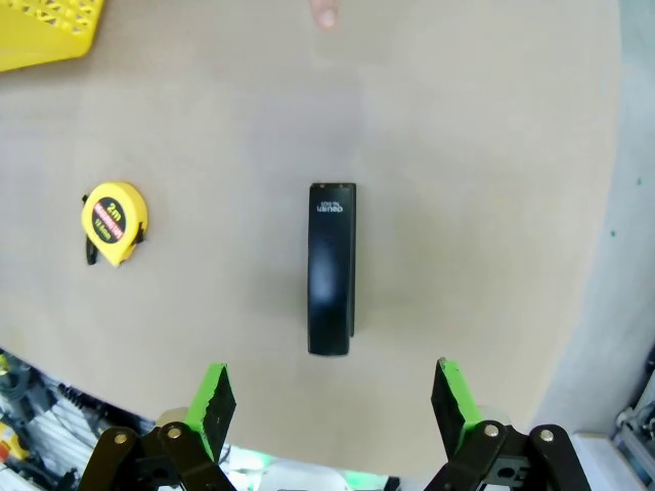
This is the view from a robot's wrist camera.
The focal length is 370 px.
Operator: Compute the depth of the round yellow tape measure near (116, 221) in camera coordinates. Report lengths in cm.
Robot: 26.9cm
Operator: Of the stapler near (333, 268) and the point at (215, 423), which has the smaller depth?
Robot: the point at (215, 423)
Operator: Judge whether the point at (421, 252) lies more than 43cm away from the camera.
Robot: no
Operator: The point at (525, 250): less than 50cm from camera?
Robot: yes
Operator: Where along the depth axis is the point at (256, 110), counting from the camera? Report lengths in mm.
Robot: 261mm
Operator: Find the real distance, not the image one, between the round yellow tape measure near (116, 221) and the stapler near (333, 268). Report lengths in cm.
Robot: 18.3cm
